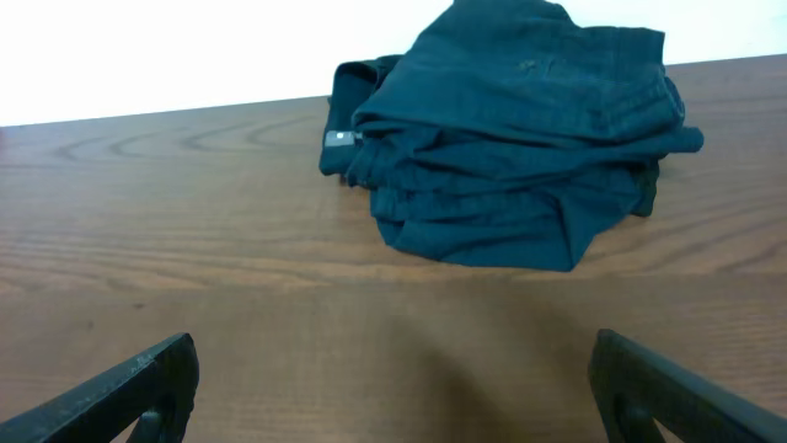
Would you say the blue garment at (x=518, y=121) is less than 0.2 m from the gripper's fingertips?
No.
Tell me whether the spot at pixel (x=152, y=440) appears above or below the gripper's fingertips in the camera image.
Below.
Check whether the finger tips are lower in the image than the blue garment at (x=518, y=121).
Yes.
